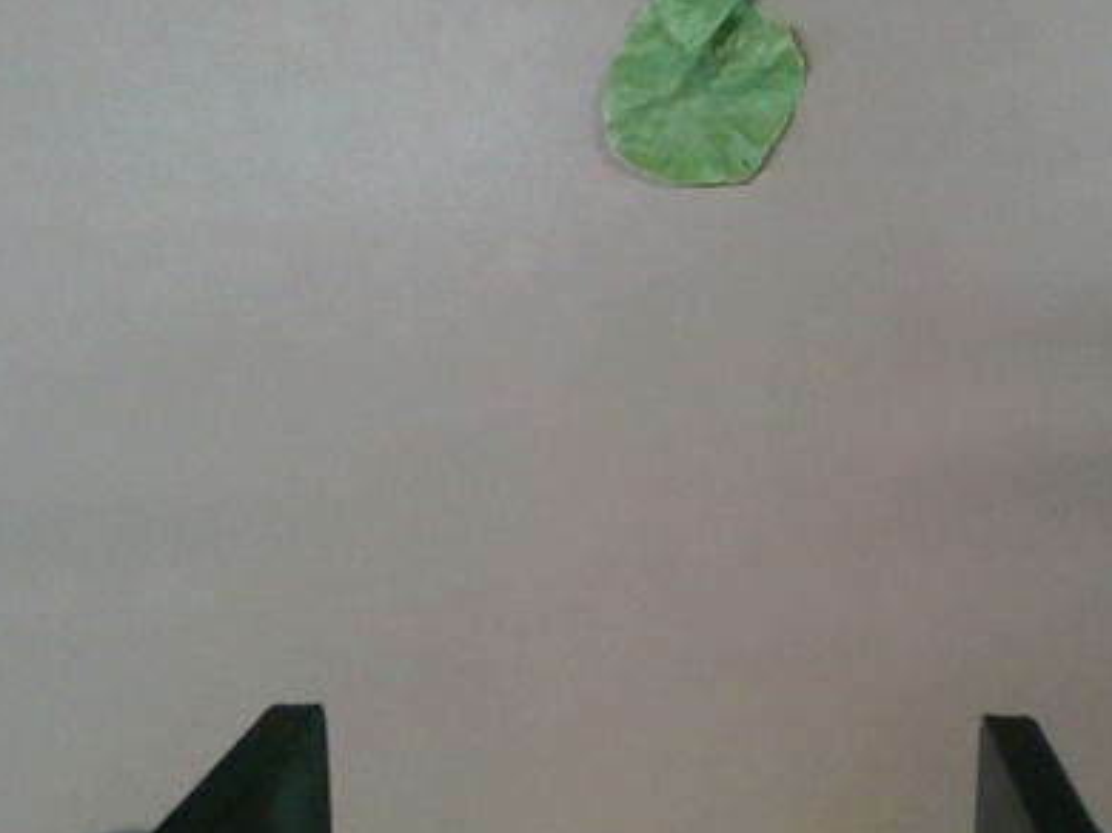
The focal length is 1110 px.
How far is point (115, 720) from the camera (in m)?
0.699
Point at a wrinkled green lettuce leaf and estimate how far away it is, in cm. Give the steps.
Location: (705, 81)
Opposite edges: (636, 20), (796, 94)
Span in the image = sqrt((796 - 636)^2 + (94 - 20)^2) = 176 px
Real span: about 9.9 cm
Distance from the camera = focal length * real span / span in the image = 1110 * 9.9 / 176 = 62.4 cm
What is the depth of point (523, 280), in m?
0.648
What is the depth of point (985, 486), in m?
0.656
